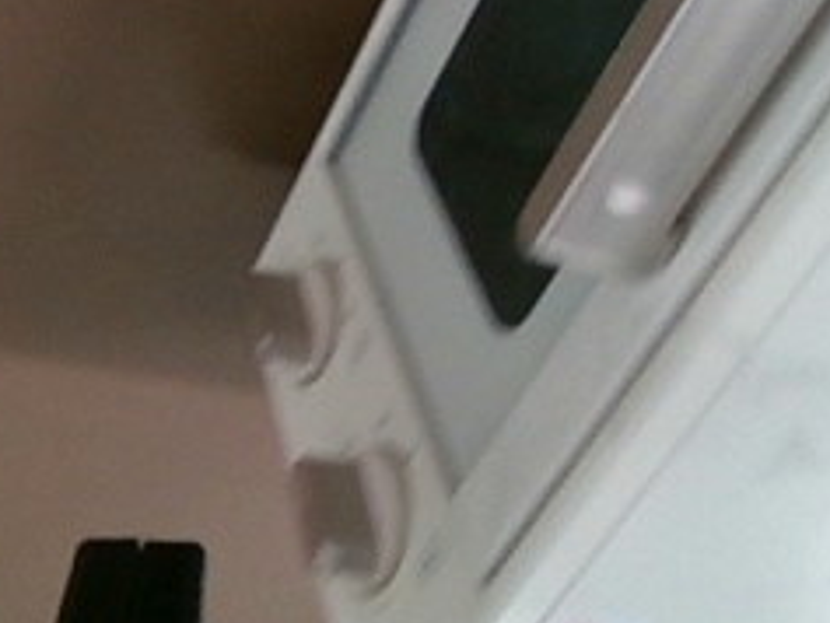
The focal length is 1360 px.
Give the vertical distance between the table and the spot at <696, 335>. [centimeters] 20.6 cm
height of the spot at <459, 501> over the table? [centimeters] 18.0 cm
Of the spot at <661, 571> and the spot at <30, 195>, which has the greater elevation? the spot at <661, 571>
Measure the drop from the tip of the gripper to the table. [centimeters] 27.0 cm
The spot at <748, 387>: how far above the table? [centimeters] 20.8 cm
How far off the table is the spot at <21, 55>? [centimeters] 0.0 cm
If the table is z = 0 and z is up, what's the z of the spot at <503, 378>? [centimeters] 16.9 cm
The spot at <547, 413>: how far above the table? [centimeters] 18.8 cm
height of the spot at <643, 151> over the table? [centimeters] 19.1 cm
